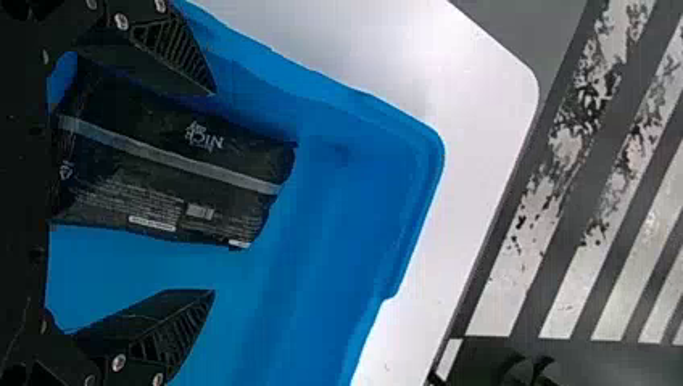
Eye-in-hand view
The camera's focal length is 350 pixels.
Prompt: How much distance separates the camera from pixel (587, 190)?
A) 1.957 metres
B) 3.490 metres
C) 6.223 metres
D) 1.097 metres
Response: A) 1.957 metres

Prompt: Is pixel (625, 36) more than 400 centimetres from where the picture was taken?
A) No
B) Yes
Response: A) No

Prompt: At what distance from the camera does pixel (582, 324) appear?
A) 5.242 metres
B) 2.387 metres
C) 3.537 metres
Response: B) 2.387 metres

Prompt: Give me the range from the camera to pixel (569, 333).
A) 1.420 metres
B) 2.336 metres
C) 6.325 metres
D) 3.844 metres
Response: B) 2.336 metres

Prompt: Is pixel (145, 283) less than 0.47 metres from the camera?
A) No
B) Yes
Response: B) Yes

